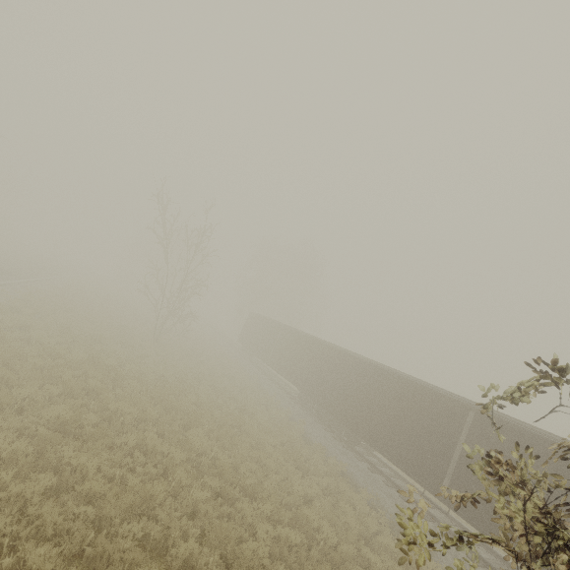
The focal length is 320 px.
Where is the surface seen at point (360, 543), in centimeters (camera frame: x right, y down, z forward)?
(225, 772, 910)

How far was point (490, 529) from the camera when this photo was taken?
9.87 m

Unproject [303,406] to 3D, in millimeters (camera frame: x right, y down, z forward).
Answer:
(1326, 8699, 22141)

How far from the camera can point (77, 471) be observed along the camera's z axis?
706 centimetres

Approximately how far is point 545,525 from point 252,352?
94.1ft

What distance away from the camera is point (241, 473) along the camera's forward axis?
33.4ft

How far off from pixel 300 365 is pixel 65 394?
15355 mm

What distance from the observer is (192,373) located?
19.0 meters

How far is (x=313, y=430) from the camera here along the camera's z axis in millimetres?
18189

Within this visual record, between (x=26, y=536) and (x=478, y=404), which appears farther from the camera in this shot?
(x=26, y=536)

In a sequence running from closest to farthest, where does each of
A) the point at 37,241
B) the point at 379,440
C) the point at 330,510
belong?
the point at 330,510 → the point at 379,440 → the point at 37,241

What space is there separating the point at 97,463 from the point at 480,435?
488 inches

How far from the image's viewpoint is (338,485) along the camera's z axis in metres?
12.9

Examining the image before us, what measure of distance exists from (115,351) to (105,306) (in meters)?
14.9

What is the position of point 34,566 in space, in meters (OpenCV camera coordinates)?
(-3.42, 3.87, 4.19)

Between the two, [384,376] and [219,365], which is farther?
[219,365]

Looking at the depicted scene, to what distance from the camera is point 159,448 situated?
8.96 meters

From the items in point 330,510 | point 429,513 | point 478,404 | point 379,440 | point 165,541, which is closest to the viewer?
point 478,404

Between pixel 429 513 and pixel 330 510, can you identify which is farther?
pixel 429 513

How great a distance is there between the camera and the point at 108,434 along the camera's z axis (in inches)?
366

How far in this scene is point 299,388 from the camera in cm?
2181
